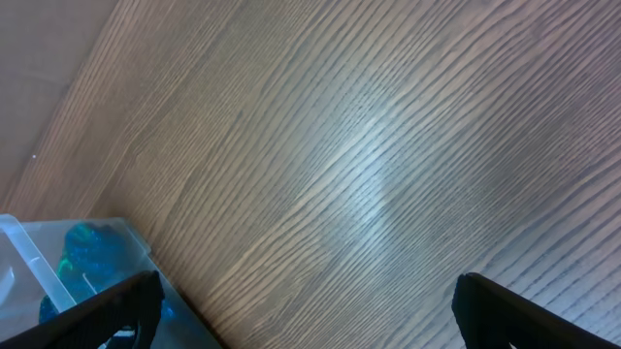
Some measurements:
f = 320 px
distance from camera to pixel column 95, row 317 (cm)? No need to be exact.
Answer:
7 centimetres
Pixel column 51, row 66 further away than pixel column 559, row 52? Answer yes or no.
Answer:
yes
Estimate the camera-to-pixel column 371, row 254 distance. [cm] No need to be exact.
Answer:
32 centimetres
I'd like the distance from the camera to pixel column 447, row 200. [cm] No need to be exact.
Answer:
30 centimetres
